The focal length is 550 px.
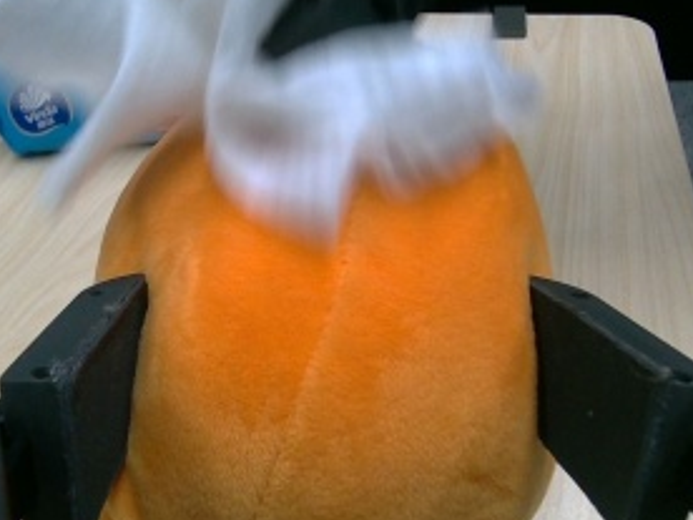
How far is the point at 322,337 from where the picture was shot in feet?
0.242

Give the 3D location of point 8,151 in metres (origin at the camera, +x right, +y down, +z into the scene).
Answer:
(-0.202, -0.065, 0.306)

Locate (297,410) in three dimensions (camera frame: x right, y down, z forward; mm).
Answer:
(-6, 19, 70)

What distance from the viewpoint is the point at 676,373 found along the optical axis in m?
0.069

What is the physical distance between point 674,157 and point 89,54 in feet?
0.875

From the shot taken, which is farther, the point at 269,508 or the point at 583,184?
the point at 583,184

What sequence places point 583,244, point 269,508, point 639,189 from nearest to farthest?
point 269,508 → point 583,244 → point 639,189

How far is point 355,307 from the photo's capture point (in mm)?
76

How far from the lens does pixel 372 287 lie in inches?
3.04

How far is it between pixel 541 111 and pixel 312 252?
260 mm

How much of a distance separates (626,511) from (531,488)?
0.58 inches

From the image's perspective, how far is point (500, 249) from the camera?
0.295 ft

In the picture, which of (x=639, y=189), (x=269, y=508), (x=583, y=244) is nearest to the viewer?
(x=269, y=508)

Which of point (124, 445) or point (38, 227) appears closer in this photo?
point (124, 445)

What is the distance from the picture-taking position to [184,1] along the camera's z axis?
0.082m

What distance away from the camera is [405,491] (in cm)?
7.1

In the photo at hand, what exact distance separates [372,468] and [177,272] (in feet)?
0.126

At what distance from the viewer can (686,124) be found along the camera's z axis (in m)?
1.418

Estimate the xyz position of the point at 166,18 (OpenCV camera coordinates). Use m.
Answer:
(-0.027, -0.037, 0.081)

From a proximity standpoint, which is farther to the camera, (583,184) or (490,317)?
(583,184)

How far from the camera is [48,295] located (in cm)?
22.2

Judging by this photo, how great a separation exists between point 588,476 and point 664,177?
0.220 meters
